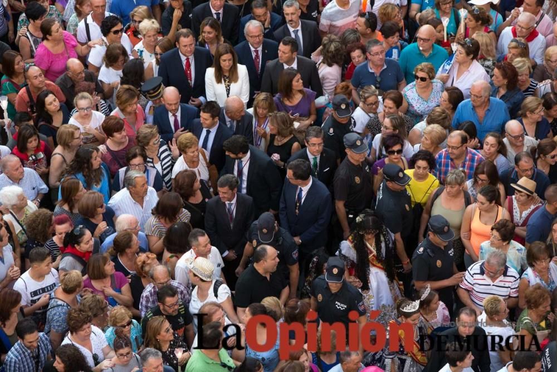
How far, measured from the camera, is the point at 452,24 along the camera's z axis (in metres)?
24.8

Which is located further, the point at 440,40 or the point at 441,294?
the point at 440,40

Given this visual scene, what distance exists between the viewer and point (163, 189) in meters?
20.7

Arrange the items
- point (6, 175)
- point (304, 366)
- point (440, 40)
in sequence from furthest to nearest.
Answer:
point (440, 40) > point (6, 175) > point (304, 366)

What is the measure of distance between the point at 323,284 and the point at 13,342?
9.45ft

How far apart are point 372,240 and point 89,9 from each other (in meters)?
7.08

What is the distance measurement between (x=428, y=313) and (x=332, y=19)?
24.8ft

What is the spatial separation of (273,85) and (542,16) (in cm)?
398

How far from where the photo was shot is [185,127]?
2178cm

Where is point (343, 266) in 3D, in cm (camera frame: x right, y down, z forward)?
(58, 71, 1755)

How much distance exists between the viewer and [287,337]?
16.7 meters

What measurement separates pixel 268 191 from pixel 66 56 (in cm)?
360

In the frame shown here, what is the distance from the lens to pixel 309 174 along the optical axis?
19.7 metres

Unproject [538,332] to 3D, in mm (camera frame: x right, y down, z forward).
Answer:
(2302, 1295, 17500)

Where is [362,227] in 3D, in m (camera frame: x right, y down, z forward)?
(0.78, 0.39, 18.53)

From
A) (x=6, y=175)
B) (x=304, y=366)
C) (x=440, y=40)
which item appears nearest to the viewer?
(x=304, y=366)

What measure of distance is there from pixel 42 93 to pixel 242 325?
193 inches

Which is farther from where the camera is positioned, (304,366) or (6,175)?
(6,175)

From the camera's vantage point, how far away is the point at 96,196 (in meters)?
18.6

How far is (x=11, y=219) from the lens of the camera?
61.6 feet

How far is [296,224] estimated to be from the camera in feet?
65.8

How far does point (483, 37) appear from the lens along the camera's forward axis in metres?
23.3

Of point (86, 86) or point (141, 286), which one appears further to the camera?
point (86, 86)
